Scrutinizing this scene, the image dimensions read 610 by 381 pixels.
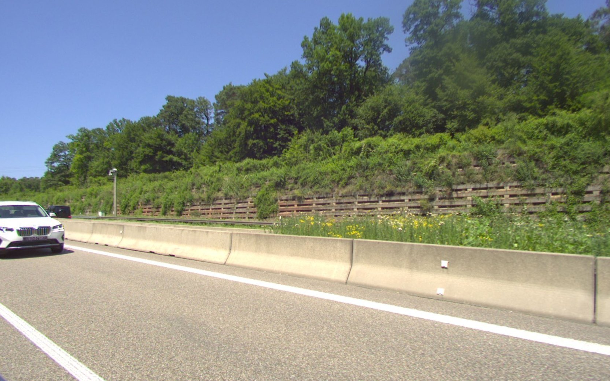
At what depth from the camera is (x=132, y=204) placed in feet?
195

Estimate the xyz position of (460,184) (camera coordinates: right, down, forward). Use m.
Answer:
(11.67, -0.42, 28.25)

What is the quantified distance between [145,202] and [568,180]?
53498mm

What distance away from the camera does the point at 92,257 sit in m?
10.7

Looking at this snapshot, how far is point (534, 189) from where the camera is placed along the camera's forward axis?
25.1 meters

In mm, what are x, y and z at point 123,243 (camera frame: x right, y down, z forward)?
(-6369, 1791, 12524)

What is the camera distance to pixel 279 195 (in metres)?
39.8

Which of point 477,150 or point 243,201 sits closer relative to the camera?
point 477,150

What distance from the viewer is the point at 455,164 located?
28905 millimetres

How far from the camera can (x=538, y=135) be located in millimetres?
25864

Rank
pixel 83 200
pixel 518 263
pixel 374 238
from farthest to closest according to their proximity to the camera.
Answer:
pixel 83 200 → pixel 374 238 → pixel 518 263

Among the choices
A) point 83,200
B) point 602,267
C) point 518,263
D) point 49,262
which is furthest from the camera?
point 83,200

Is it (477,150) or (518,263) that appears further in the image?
(477,150)

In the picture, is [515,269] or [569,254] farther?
[515,269]

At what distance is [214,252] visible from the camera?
935 cm

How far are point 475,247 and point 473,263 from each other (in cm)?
25

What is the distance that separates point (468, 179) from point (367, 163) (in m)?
8.69

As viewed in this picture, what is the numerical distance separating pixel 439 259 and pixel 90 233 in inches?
552

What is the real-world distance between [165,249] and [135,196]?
5490 centimetres

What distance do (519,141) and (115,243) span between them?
2649 cm

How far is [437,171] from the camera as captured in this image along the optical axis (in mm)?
29483

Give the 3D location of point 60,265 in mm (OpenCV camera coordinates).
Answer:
(-6438, 1904, 9316)

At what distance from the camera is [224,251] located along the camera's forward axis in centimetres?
917
